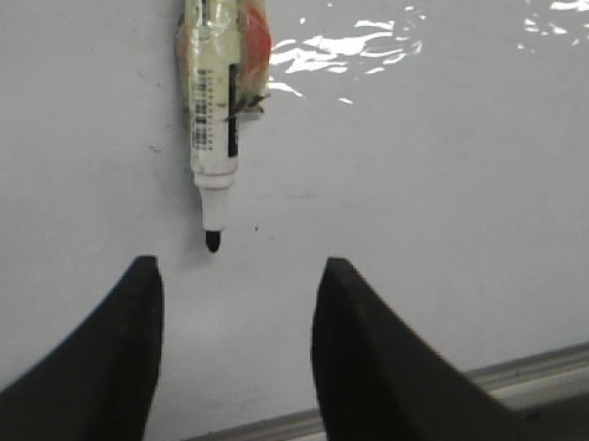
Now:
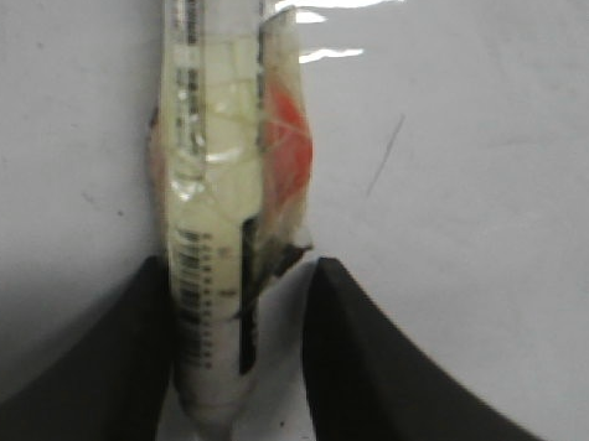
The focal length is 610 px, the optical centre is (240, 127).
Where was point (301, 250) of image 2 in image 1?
[262, 97]
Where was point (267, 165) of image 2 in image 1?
[242, 33]
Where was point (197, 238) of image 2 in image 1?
[205, 73]
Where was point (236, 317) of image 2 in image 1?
[226, 120]
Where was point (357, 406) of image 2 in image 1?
on the gripper
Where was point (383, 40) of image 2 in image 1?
out of view
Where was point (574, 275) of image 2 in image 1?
[436, 133]
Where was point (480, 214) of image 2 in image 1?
[375, 91]
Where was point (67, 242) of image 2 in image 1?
[127, 101]
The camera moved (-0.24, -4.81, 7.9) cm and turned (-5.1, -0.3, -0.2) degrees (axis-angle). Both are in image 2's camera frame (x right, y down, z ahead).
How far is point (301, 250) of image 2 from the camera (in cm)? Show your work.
In image 1: (262, 97)
Lens distortion: small
Without the rotation = (262, 97) rotated by (5.1, 0.3, 0.2) degrees = (266, 42)
Disparity in y = 42 - 250 = -208 px
Pixels from centre = 42 - 127 = -85 px
Depth = (focal length * move down - pixels from centre * move ahead) / disparity = (610 * (-4.81) - (-85) * 7.9) / (-208) = (-2934.1 - (-671.5)) / (-208) = -2262.6 / (-208) = 10.9 cm
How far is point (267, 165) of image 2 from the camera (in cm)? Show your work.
In image 1: (242, 33)
Lens distortion: small
Without the rotation = (242, 33) rotated by (5.1, 0.3, 0.2) degrees = (246, -24)
Disparity in y = -24 - 165 = -189 px
Pixels from centre = -24 - 127 = -151 px
Depth = (focal length * move down - pixels from centre * move ahead) / disparity = (610 * (-4.81) - (-151) * 7.9) / (-189) = (-2934.1 - (-1192.9)) / (-189) = -1741.2 / (-189) = 9.2 cm
